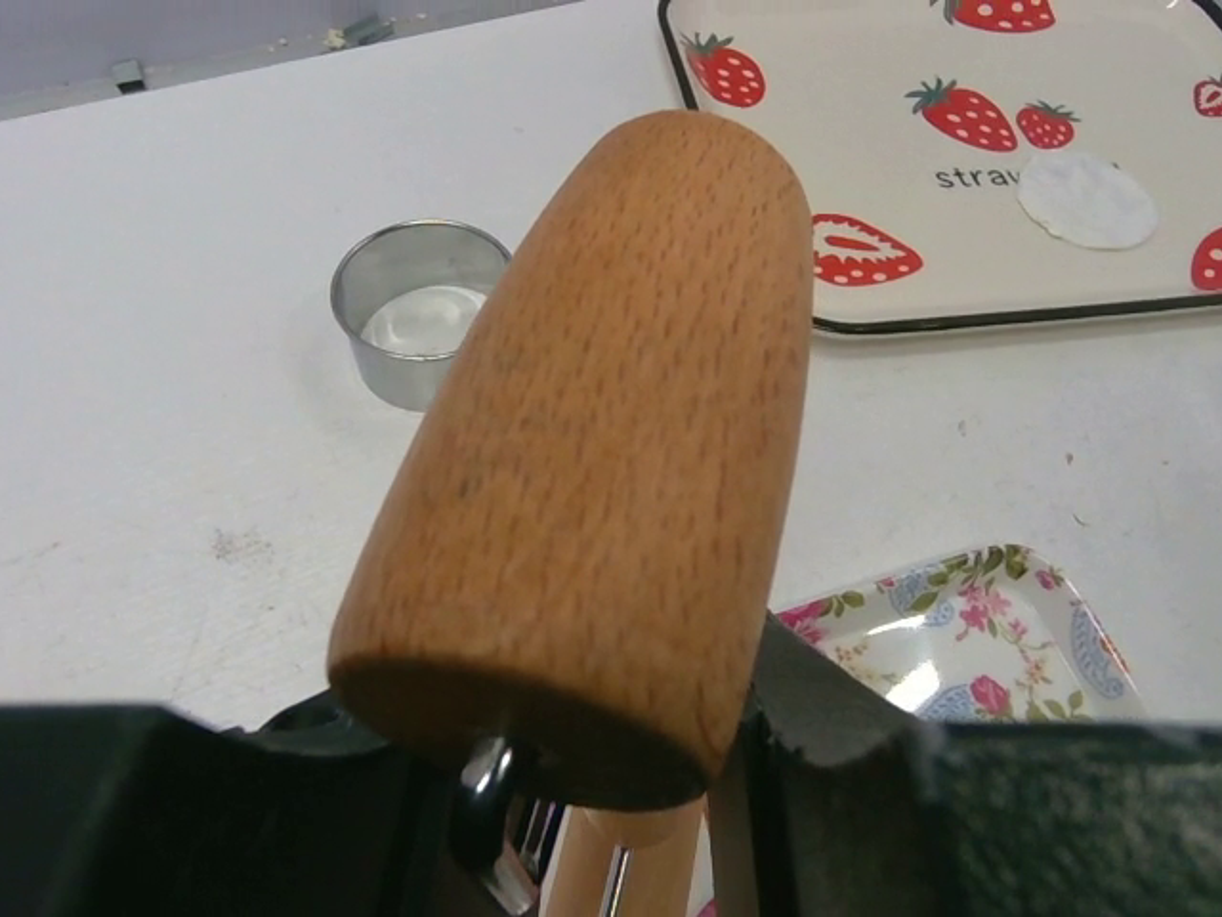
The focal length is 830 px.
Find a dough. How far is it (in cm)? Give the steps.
Location: (1083, 199)
Opposite edges: (1019, 178), (1155, 224)
Apparent size = √((1155 − 1019)² + (224 − 178)²) = 144 px
Physical size ≈ 7.1 cm
Depth = focal length × physical size ÷ apparent size = 830 × 7.1 ÷ 144 = 40.9 cm
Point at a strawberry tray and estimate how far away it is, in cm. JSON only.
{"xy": [909, 96], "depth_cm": 45.1}
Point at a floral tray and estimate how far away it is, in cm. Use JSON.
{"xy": [970, 635], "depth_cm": 29.4}
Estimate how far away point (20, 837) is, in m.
0.03
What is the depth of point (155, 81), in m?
0.43
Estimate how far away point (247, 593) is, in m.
0.28
